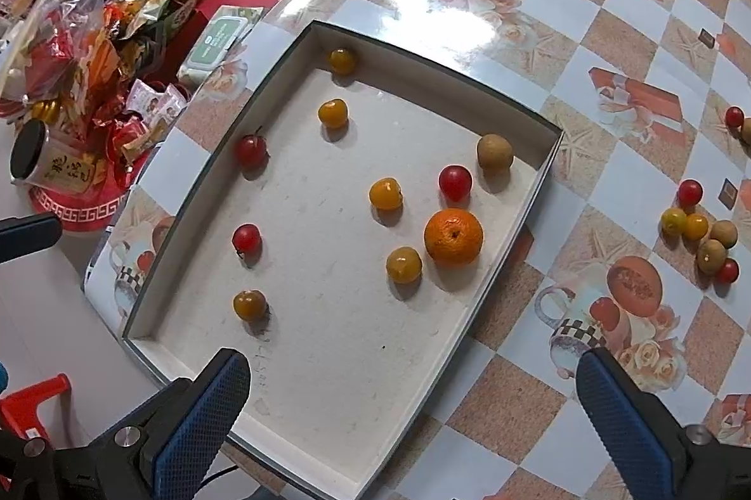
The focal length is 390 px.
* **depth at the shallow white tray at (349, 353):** 255 mm.
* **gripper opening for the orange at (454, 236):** 37 mm.
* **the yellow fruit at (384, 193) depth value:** 253 mm.
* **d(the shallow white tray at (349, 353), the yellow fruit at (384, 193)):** 110 mm.
